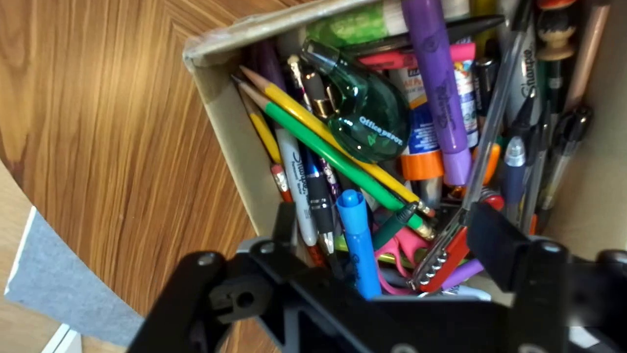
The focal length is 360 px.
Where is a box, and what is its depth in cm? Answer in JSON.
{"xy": [589, 228], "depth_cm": 23.0}
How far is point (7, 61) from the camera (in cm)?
24.8
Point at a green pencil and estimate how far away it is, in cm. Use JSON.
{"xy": [303, 134], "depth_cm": 20.3}
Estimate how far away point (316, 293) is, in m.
0.088
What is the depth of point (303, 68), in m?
0.198
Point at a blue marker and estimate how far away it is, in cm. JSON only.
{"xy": [351, 202], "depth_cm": 22.1}
